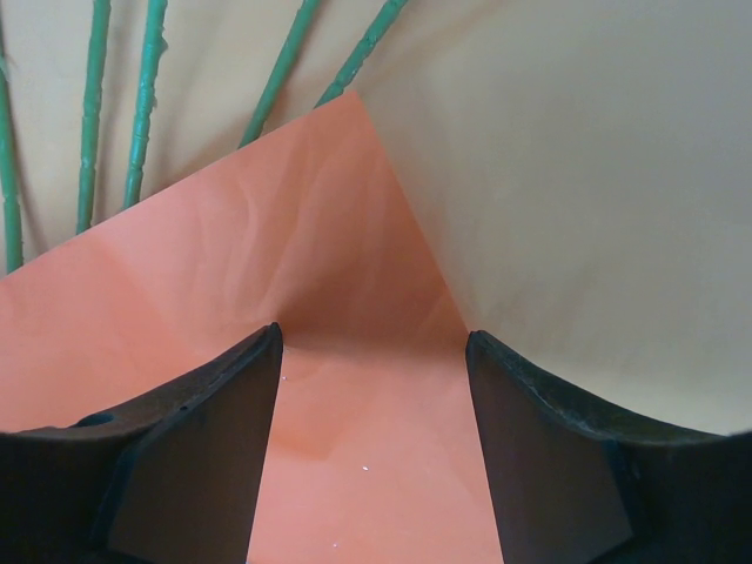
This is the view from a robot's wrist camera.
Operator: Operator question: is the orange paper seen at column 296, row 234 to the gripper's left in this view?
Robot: Yes
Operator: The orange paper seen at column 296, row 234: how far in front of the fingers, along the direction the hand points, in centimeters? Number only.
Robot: 3.1
